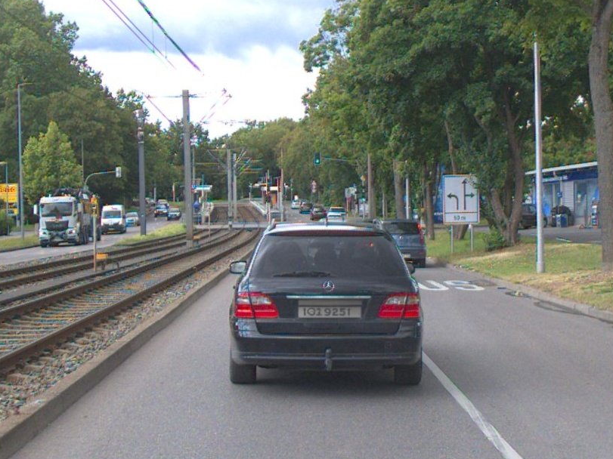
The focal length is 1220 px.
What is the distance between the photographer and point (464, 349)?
14.7 metres

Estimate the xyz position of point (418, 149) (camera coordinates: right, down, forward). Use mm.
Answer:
(4985, -3432, 54360)

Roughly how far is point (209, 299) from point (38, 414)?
1444 cm

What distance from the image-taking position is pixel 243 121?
60228mm

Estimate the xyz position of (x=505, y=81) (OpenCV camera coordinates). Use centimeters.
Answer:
(632, -449, 3872)

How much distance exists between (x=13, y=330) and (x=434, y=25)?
2297 cm

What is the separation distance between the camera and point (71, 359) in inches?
496

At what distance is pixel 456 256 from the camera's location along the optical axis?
4032 cm

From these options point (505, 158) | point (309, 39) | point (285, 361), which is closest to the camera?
point (285, 361)

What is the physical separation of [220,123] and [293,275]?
51346 millimetres

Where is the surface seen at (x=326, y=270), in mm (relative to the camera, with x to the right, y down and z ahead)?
(176, 337, 10426)

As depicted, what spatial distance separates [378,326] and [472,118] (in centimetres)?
3319

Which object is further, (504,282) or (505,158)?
(505,158)

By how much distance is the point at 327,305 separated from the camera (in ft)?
33.8

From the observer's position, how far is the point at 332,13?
250 ft

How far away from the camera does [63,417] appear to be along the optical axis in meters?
9.40

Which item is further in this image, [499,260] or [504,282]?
[499,260]

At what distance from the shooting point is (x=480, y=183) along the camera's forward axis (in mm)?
41004

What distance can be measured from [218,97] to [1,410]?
52.6 m

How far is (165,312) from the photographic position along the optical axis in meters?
18.1

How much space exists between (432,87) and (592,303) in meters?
23.5

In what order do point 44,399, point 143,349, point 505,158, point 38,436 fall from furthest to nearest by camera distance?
1. point 505,158
2. point 143,349
3. point 44,399
4. point 38,436

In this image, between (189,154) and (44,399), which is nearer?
(44,399)
